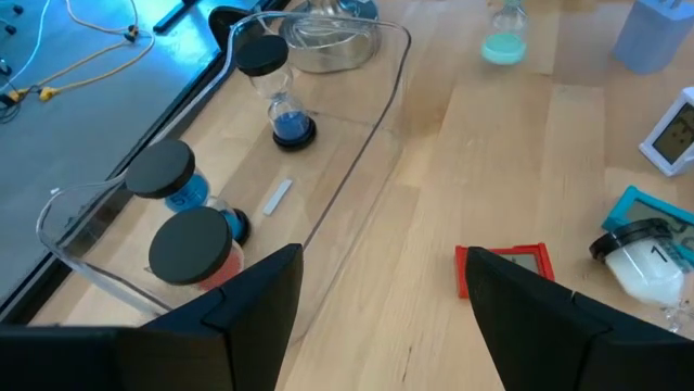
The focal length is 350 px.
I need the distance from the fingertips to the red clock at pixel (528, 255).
18.3 centimeters
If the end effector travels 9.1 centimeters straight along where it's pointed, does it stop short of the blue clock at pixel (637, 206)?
yes
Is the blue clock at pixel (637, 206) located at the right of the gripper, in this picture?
yes
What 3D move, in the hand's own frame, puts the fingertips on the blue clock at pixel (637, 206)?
right by 19.8 centimeters / down by 3.6 centimeters / forward by 14.0 centimeters
